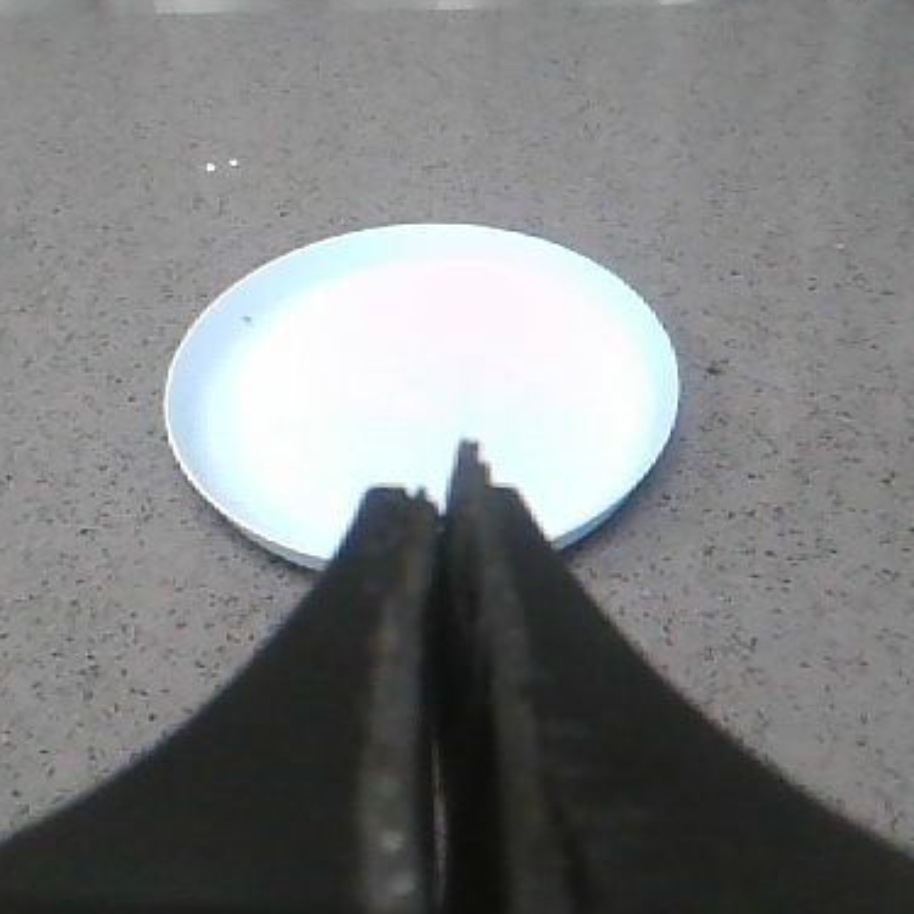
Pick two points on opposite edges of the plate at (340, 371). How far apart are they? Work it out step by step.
Real size ≈ 18.2 cm
Edge pixels: (166, 413), (676, 368)
Size in pixels = √((676 − 166)² + (413 − 368)²) = 512 px
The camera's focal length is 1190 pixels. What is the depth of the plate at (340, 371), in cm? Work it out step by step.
Distance = focal length × real size ÷ size in pixels = 1190 × 18.2 ÷ 512 = 42.3 cm
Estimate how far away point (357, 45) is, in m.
0.688
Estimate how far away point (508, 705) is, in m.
0.080
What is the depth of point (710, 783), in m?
0.070
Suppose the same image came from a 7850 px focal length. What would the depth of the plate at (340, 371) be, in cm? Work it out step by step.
Distance = focal length × real size ÷ size in pixels = 7850 × 18.2 ÷ 512 = 279.0 cm
